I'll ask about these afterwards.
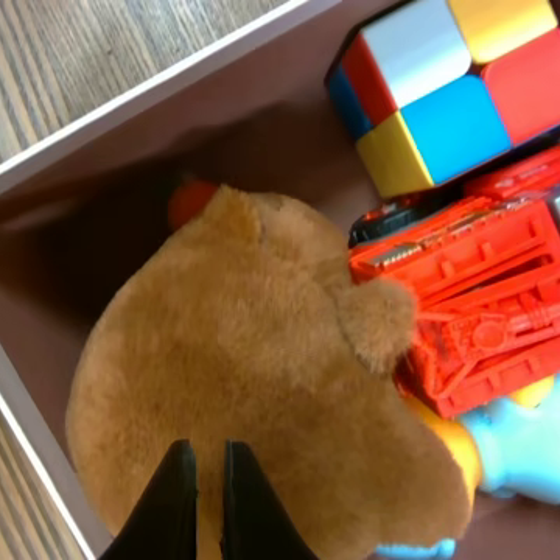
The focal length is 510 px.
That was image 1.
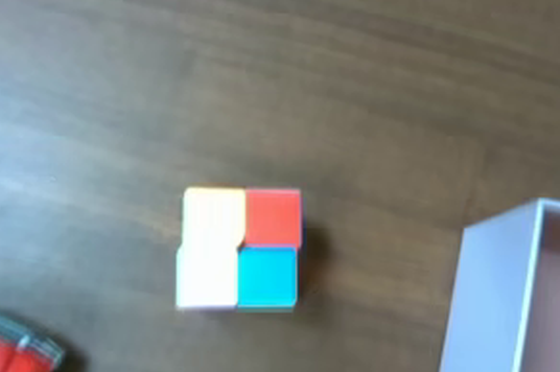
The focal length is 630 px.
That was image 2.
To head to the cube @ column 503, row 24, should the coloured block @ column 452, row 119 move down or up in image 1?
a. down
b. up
b
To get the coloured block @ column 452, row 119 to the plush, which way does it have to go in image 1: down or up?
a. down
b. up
a
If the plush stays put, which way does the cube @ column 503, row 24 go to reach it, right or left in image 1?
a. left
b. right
a
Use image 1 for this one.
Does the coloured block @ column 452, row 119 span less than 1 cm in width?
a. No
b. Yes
a
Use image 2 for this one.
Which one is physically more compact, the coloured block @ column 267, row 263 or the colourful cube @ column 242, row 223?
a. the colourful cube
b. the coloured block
b
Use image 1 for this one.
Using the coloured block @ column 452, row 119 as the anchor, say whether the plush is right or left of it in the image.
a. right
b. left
b
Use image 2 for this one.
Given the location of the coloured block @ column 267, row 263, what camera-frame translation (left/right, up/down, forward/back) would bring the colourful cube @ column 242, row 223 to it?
right 1.0 cm, down 1.7 cm, forward 0.1 cm
